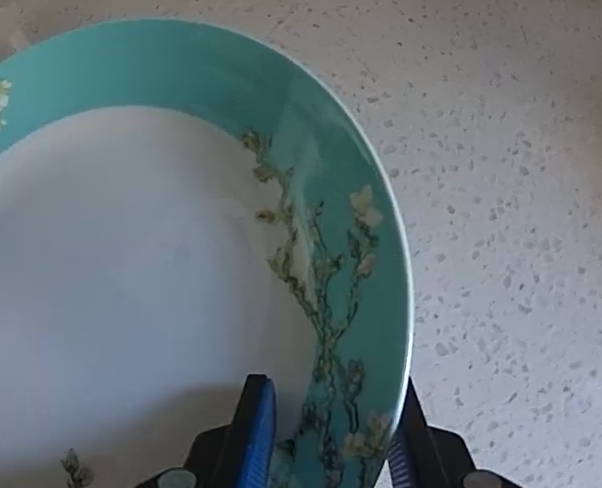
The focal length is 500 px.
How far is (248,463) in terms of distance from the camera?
8.4 cm

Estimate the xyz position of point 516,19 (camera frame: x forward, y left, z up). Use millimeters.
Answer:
(201, -100, 107)

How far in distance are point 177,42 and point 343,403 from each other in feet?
0.425

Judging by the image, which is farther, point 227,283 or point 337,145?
point 227,283

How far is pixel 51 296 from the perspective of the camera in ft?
0.525

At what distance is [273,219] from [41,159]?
3.83 inches

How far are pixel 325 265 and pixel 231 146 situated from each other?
5.8cm

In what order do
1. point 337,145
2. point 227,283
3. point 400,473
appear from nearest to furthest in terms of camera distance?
point 400,473
point 337,145
point 227,283

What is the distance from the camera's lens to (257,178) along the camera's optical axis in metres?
0.165

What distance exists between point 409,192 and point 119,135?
109 millimetres

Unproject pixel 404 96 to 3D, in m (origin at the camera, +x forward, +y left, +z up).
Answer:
(0.187, -0.040, 0.058)

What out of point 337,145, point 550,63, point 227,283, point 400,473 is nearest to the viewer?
point 400,473

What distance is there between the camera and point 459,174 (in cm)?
17.2

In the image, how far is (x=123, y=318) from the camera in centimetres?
15.6

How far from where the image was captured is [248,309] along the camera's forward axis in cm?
15.4

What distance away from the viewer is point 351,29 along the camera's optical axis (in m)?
0.203

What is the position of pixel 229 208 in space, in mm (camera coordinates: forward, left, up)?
(166, 24, 12)

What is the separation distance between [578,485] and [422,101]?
0.151 m

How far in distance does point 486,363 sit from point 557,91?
121mm

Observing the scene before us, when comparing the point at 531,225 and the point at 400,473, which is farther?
the point at 531,225

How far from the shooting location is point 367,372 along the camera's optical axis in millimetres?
111

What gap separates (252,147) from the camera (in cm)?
16.6

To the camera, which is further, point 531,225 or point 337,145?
point 531,225
